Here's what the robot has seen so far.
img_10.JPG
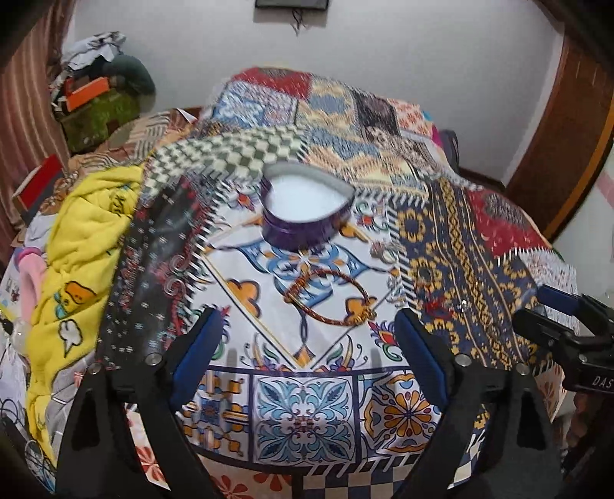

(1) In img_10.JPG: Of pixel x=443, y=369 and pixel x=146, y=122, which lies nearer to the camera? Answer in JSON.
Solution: {"result": "pixel x=443, y=369"}
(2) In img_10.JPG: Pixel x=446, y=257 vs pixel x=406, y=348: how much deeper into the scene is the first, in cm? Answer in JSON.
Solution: {"result_cm": 15.8}
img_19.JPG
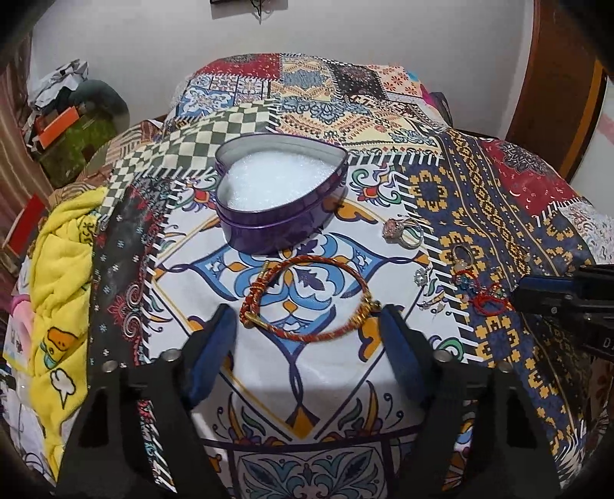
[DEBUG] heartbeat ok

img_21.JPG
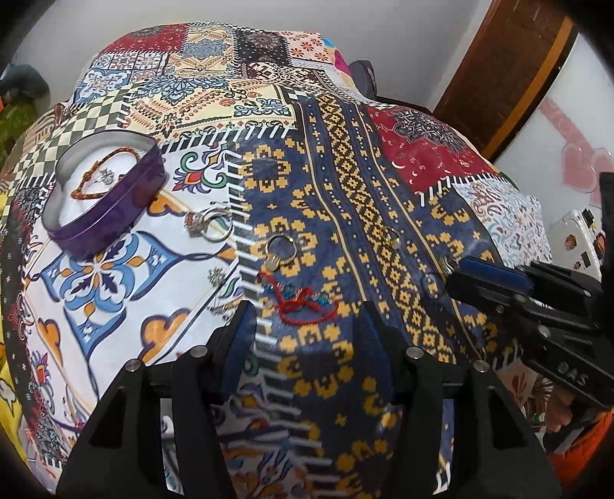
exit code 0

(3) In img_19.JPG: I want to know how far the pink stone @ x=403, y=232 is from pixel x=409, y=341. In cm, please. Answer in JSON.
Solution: {"result_cm": 9.6}
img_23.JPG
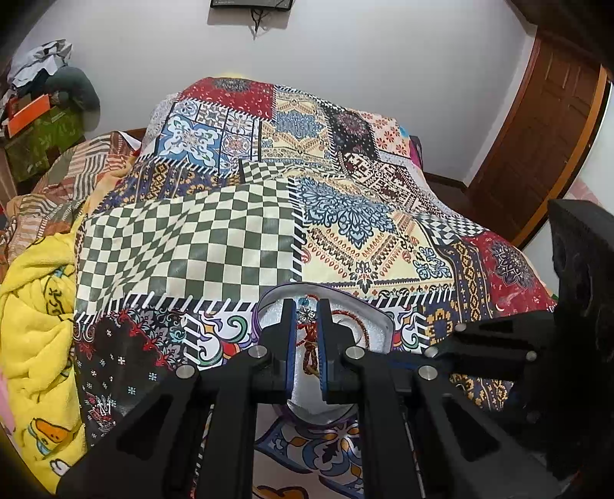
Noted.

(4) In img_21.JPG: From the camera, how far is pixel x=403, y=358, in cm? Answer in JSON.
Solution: {"result_cm": 7.3}
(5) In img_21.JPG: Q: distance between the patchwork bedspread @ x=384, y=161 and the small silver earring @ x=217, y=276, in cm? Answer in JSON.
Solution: {"result_cm": 19.2}
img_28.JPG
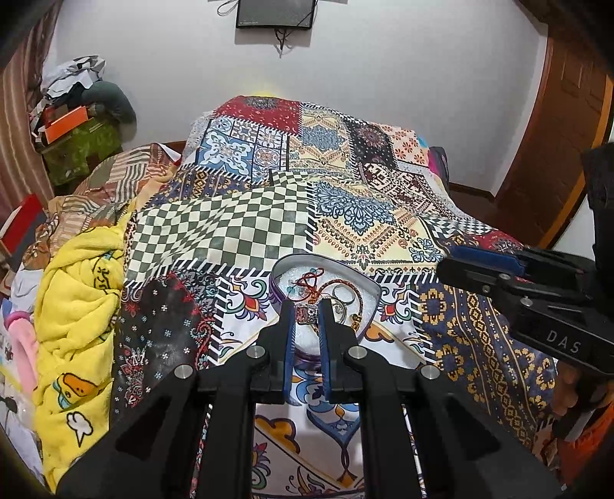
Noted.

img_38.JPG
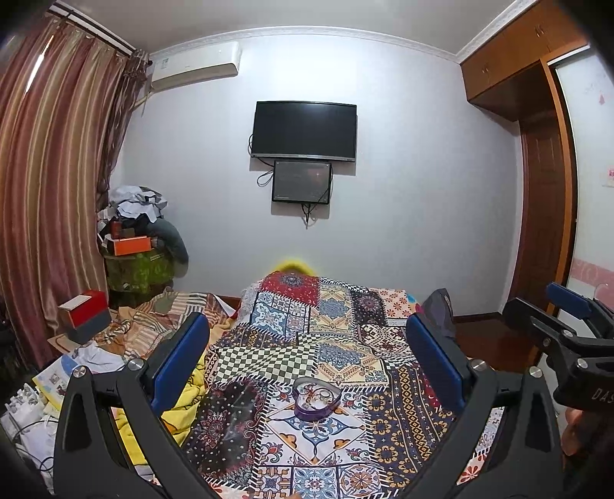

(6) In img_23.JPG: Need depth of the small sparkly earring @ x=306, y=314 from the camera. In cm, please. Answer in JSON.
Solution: {"result_cm": 16.1}
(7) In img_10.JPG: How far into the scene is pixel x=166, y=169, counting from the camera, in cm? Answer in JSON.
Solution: {"result_cm": 30.4}
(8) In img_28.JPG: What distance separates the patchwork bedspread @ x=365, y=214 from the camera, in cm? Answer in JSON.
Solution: {"result_cm": 29.3}
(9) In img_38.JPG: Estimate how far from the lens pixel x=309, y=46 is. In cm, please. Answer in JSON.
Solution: {"result_cm": 143.1}
